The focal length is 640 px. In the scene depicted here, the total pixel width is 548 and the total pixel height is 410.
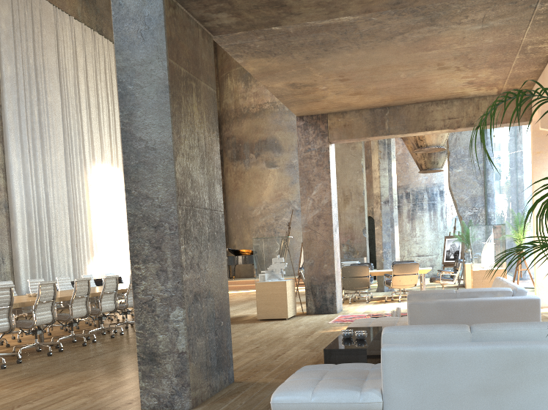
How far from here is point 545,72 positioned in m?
10.3

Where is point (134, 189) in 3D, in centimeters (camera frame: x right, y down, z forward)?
(-110, -12, 520)

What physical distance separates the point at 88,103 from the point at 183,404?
56.8 feet

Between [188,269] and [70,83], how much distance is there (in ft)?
53.1

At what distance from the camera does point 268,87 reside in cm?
1059

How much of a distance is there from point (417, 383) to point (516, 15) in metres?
5.79

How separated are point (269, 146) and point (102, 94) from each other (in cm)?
758

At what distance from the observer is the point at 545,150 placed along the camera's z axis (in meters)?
11.8

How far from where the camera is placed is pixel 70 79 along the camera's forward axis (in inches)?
786

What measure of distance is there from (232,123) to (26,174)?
39.3 ft

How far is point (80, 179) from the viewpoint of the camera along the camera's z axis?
1976cm

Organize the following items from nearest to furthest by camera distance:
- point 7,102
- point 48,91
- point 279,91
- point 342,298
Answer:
point 279,91
point 342,298
point 7,102
point 48,91

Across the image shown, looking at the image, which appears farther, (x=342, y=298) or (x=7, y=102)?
(x=7, y=102)

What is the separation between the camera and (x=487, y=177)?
960 inches

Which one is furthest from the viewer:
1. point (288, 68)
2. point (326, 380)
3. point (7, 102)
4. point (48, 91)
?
point (48, 91)

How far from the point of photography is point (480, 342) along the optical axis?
3654mm

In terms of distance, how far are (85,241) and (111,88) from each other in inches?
224

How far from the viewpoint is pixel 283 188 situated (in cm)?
2676

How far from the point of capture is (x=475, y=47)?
29.9 ft

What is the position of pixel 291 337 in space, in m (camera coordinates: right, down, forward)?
(0.25, 1.91, 9.13)

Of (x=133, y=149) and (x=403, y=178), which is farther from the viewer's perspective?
(x=403, y=178)

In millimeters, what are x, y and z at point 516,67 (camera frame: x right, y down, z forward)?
(3694, -2064, 10264)

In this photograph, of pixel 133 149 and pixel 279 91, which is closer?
pixel 133 149
